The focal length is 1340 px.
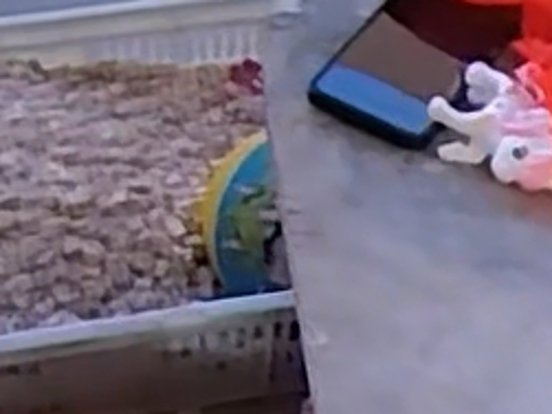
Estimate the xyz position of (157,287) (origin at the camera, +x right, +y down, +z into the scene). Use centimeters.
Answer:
(-10.5, 7.1, 118.8)

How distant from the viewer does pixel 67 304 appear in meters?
1.136

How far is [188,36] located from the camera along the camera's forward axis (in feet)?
4.619

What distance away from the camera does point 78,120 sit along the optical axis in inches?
51.03

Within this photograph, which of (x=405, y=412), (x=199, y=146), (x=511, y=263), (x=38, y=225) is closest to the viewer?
(x=405, y=412)

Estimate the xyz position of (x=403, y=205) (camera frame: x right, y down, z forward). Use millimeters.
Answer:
(72, -1, 765)

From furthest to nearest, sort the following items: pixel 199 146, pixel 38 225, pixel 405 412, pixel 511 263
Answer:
pixel 199 146
pixel 38 225
pixel 511 263
pixel 405 412

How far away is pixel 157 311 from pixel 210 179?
0.210 metres

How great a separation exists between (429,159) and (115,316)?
1.395ft

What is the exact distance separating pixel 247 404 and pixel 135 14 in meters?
0.409

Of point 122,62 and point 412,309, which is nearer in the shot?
point 412,309

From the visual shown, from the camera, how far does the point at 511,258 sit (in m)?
0.745

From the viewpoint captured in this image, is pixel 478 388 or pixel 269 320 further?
pixel 269 320

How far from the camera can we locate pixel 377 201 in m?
0.769

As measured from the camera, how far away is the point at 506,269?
739 millimetres

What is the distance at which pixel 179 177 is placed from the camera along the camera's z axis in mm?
1289

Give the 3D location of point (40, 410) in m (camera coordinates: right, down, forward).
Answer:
(-0.207, 0.179, 1.184)

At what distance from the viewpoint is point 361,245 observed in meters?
0.741

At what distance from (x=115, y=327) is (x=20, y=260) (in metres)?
0.100

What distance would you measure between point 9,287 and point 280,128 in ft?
1.337

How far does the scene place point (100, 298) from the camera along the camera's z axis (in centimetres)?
115.4

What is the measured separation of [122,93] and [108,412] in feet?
1.118
